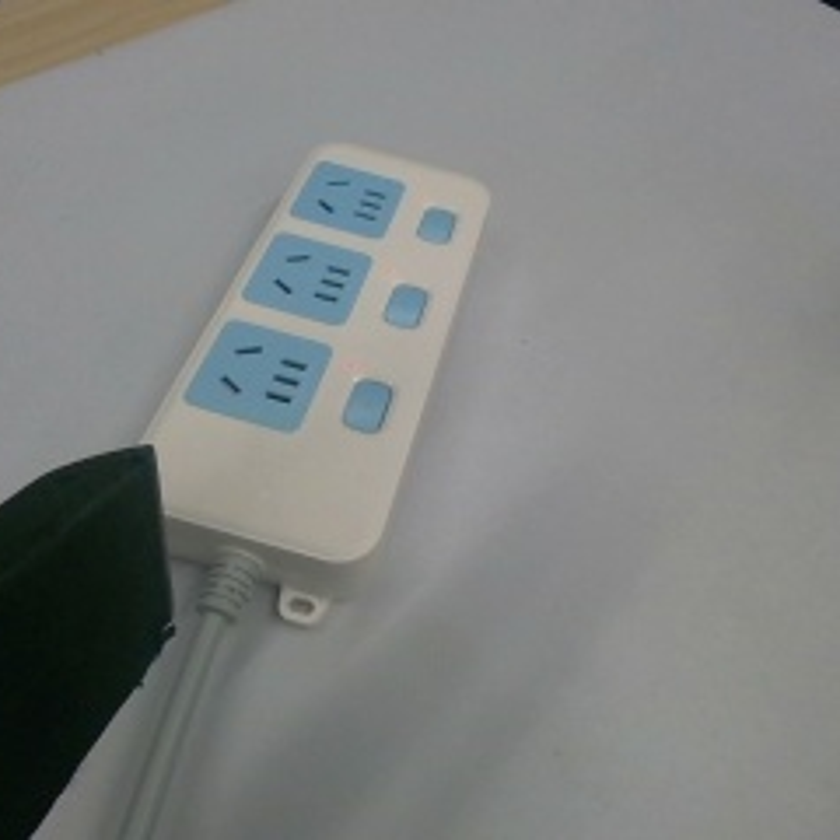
(1) Measuring sideways from the power strip, which edge of the frame, right or left, could a ruler reach only in the longest distance?
Solution: right
(2) To fix the centring error on the power strip, should the camera be rotated right or left?
Solution: left
